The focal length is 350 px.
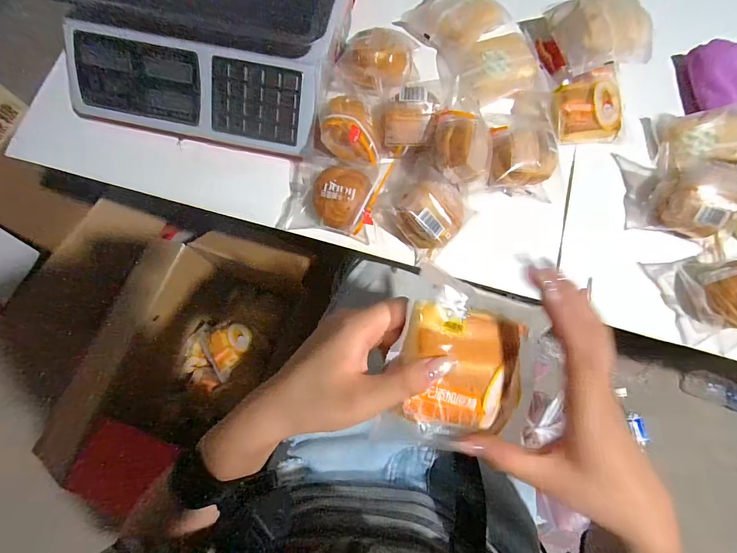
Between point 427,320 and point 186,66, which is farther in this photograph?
point 186,66

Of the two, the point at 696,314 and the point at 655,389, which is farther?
the point at 655,389

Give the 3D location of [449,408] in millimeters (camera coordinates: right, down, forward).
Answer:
(50, 82, 216)

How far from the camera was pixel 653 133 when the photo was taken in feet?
1.568

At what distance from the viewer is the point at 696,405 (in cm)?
83.3

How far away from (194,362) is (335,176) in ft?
1.863

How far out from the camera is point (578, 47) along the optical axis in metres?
0.457

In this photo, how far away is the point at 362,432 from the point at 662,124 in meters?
0.573

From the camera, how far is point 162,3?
0.497 metres

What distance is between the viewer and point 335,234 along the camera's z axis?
45.1 cm

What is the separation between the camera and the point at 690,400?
0.837 metres

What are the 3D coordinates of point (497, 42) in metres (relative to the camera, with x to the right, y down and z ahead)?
(0.185, -0.336, 0.500)

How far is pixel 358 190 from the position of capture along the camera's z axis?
42.6 cm

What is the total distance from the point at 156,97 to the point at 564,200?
55.1 centimetres

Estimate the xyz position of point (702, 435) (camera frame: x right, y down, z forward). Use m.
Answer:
(0.798, 0.381, 0.832)

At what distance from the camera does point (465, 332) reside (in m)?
0.213

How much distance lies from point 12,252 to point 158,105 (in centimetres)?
51.9

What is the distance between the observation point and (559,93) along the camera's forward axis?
0.471 m

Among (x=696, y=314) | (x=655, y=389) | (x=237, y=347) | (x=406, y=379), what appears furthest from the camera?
(x=655, y=389)

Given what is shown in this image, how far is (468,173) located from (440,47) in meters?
0.249

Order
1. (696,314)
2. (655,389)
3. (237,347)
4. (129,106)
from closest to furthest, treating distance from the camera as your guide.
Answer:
(696,314), (129,106), (237,347), (655,389)

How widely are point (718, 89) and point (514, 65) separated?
0.931 feet
